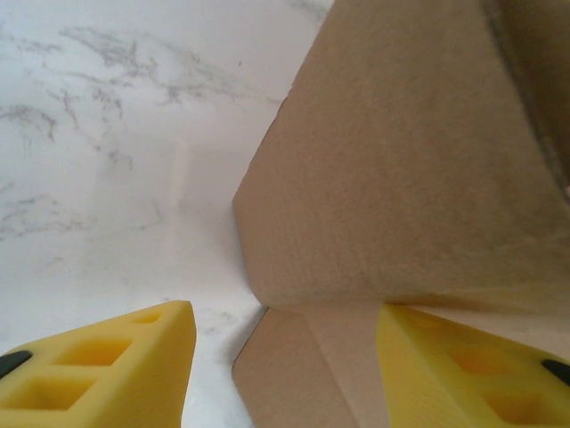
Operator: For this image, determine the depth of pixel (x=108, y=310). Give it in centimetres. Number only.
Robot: 16.3
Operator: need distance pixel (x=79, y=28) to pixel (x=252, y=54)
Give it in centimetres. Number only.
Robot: 9.5
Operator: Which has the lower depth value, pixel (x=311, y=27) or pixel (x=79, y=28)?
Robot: pixel (x=79, y=28)
